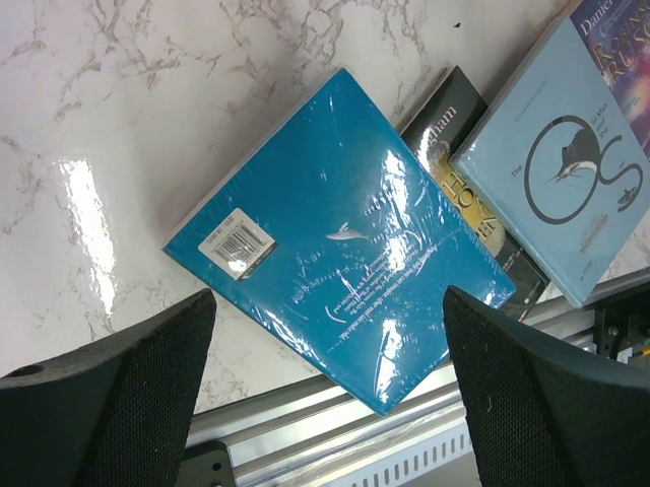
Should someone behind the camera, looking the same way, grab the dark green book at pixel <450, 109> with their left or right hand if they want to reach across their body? left
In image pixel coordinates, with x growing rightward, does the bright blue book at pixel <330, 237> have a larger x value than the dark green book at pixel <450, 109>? no
